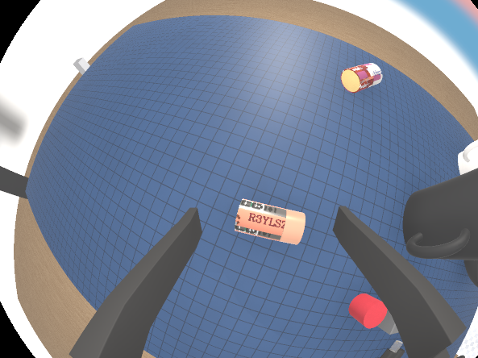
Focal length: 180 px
Seen from the wrist camera, the mug at (437, 214) is offset from the fingertips by 0.154 m right.
To point right at the battery at (361, 77), I need to shift 0.117 m right and 0.124 m up.
Horizontally, the cylinder at (367, 310) is offset from the gripper to the right.
